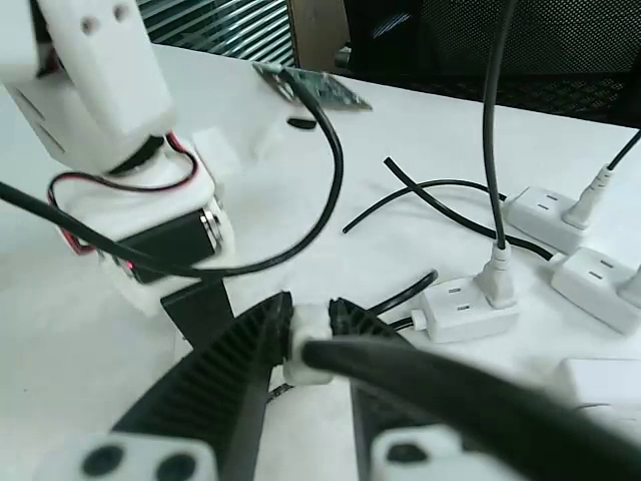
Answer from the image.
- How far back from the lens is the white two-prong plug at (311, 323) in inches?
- Close to 4.8 in.
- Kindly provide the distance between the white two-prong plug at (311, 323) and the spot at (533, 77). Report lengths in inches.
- It's about 25.0 in.
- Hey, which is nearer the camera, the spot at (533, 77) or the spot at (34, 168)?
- The spot at (34, 168), it seems.
